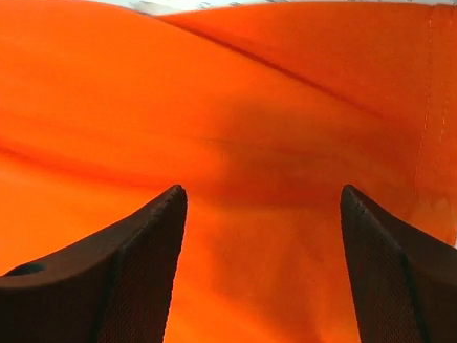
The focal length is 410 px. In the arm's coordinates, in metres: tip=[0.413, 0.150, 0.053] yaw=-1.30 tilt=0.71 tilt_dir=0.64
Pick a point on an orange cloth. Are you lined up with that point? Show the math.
Orange cloth: at (72, 109)
Where the gripper would land if lowered straight down: (284, 170)
Offset right in the image ≈ -0.102 m
Offset up in the image ≈ 0.023 m
Image right, in the arm's axes = (cos(yaw), sin(yaw)) = (cos(-1.30), sin(-1.30)) = (0.267, -0.964)
Image up, in the arm's axes = (-sin(yaw), cos(yaw)) = (0.964, 0.267)
Move = offset right × image right + offset up × image up = -0.102 × (0.267, -0.964) + 0.023 × (0.964, 0.267) = (-0.005, 0.104) m
Target = tip + move = (0.413, 0.150) + (-0.005, 0.104) = (0.408, 0.254) m
Distance to move = √((-0.005)² + 0.104²) = 0.104 m
Lined up (within 0.02 m)? 0.104 ≥ 0.02, so no
